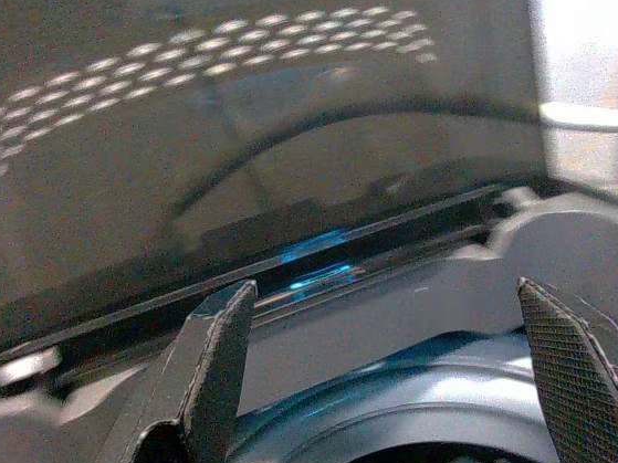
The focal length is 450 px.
I'd like to know which is nearer the camera: point (194, 399) or point (83, 138).
point (194, 399)
What is the depth value of point (242, 74) in cm? A rough figure will do.
about 29 cm
Can you tell how far point (337, 122) is from the camera in cm? A rough figure will do.
about 31 cm
distance from camera to point (184, 279) in cm? A rough figure will do.
about 31 cm
Tell me the distance from the viewpoint to point (18, 287). Report lengths in cm. A rough figure will do.
about 30 cm
How far back from the lens is point (534, 291) in cm? A rough figure will do.
about 10 cm
